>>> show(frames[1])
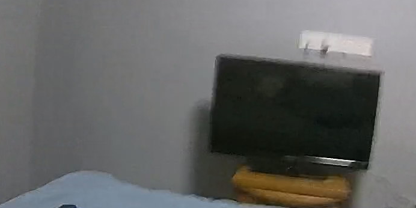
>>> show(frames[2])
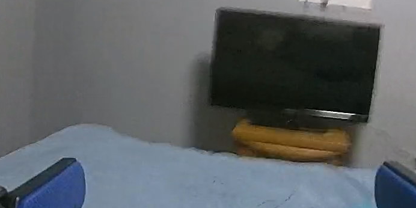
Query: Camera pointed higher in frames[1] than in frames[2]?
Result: yes
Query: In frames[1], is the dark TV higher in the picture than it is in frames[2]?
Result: no
